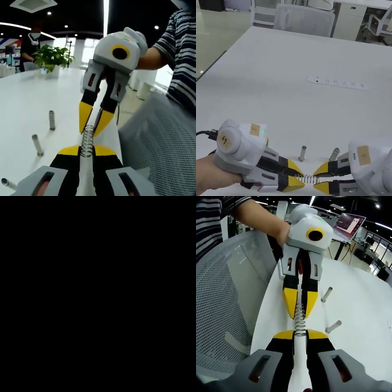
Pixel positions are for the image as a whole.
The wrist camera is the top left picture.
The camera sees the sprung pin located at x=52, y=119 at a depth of 8in.
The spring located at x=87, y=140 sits 5in from the camera.
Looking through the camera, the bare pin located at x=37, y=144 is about 5in away.
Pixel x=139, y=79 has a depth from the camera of 157in.
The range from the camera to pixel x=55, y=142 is 7in.
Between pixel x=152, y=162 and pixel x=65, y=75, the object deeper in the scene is pixel x=65, y=75.
